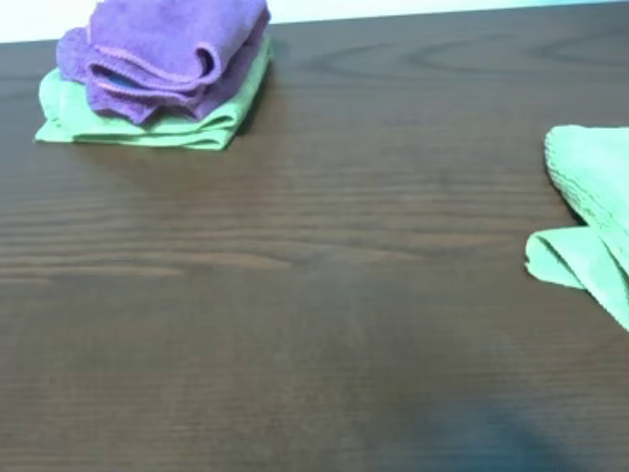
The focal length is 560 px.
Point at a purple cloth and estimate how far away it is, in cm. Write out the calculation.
Position in the image: (170, 36)
Endpoints: (93, 45), (241, 45)
Span in the image = 241 - 93 = 148 px
Actual span ~ 9.4 cm
Distance = focal length * actual span / span in the image = 560 * 9.4 / 148 = 35.6 cm
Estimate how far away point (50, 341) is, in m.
0.287
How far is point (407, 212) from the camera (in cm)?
34.4
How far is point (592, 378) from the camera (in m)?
0.259
